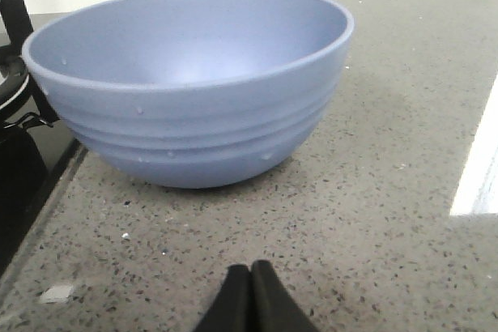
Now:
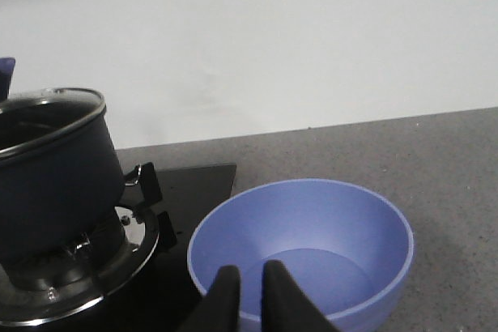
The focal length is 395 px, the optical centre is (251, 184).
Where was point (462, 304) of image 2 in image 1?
[403, 144]
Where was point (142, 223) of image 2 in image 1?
[6, 73]
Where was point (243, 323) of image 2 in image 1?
[91, 106]
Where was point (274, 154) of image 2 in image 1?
hidden
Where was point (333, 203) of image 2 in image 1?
[253, 25]
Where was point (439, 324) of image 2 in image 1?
[375, 162]
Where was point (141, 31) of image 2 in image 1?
out of view
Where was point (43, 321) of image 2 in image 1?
out of view
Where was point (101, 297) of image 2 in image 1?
out of view
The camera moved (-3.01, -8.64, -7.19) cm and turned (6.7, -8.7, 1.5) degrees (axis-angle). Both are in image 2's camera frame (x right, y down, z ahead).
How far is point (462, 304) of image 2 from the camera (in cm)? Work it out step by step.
In image 1: (403, 144)
Lens distortion: small
Without the rotation = (403, 144) rotated by (-6.7, 8.7, -1.5) degrees = (475, 184)
Parallax in y = 184 - 304 = -120 px
Pixels from centre = 184 - 184 = 0 px
Depth = (focal length * move down - pixels from centre * move ahead) / parallax = (395 * (-8.64) - 0 * (-7.19)) / (-120) = (-3412.8 - 0) / (-120) = -3412.8 / (-120) = 28.4 cm
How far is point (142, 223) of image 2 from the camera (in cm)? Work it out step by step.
In image 1: (6, 73)
Lens distortion: small
Without the rotation = (6, 73) rotated by (-6.7, 8.7, -1.5) degrees = (85, 133)
Parallax in y = 133 - 223 = -90 px
Pixels from centre = 133 - 184 = -51 px
Depth = (focal length * move down - pixels from centre * move ahead) / parallax = (395 * (-8.64) - (-51) * (-7.19)) / (-90) = (-3412.8 - 366.69) / (-90) = -3779.49 / (-90) = 42.0 cm
